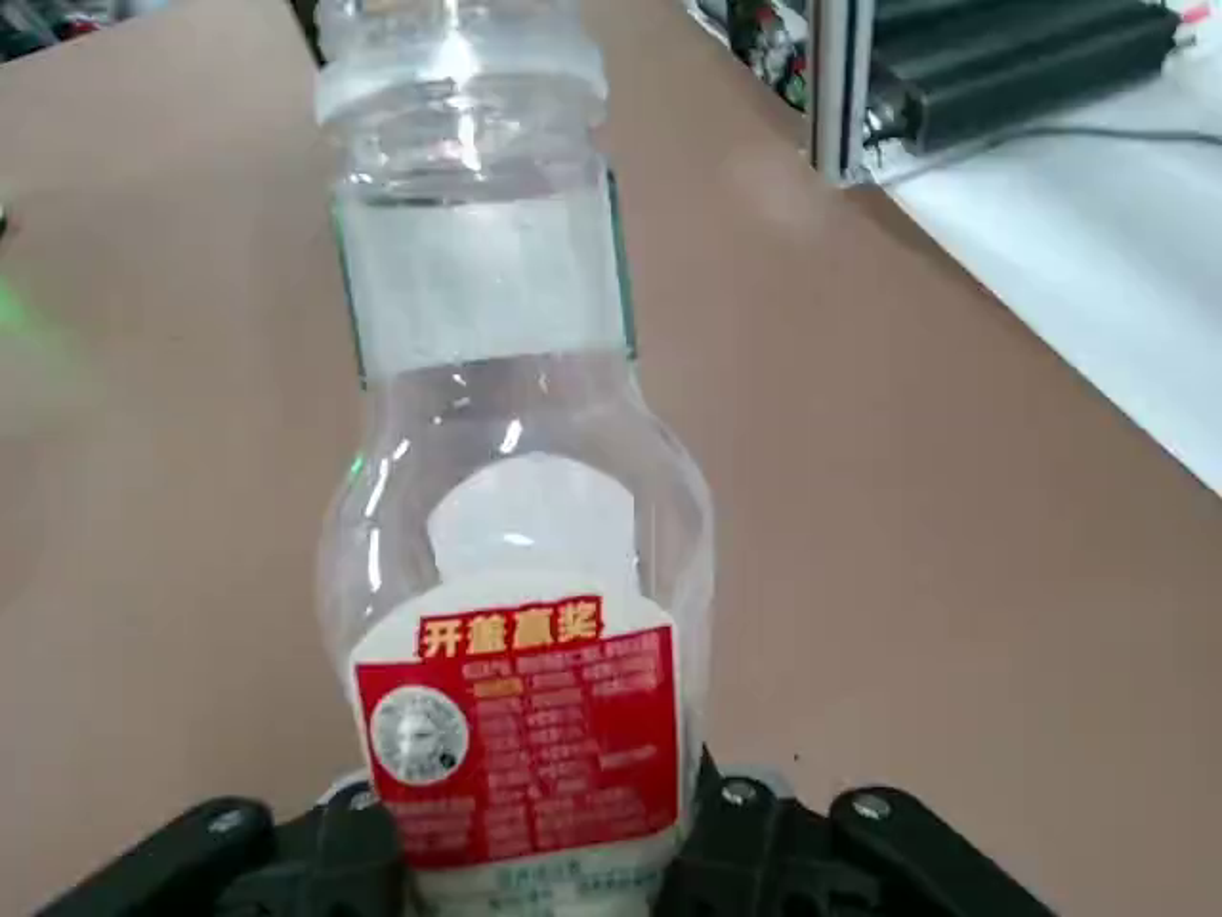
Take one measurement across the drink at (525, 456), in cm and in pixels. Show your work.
Real span ≈ 4.7 cm
Edges: (363, 458), (687, 456)
Apparent span = √((687 - 363)² + (458 - 456)²) = 324 px
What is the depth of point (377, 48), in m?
0.095
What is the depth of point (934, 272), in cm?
59.8
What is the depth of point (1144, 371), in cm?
51.0
